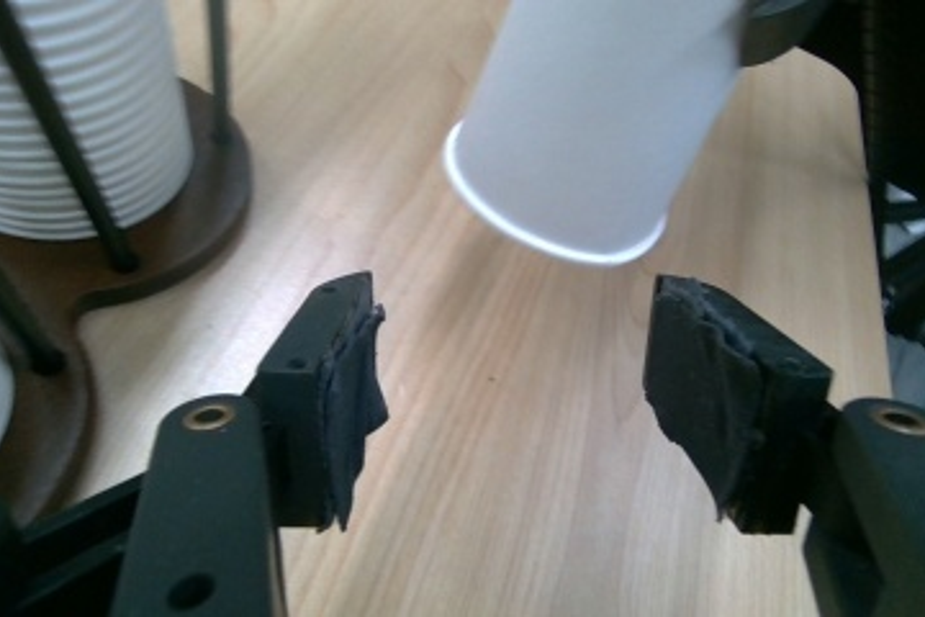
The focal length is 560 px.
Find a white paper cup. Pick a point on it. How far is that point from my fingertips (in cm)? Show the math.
Where the fingertips would meet: pixel (507, 318), depth ~ 11.2 cm
White paper cup: pixel (610, 70), depth ~ 12.4 cm
Forward = object depth - fingertip depth = 12.4 - 11.2 = 1.2 cm
Right of the fingertips ~ 2.4 cm
Down from the fingertips ~ -5.5 cm
Straight-line distance = sqrt(forward**2 + right**2 + down**2) = sqrt(1.2**2 + 2.4**2 + (-5.5)**2) = 6.1 cm
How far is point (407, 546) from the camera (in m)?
0.169
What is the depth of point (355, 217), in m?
0.226
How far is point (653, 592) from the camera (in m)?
0.181
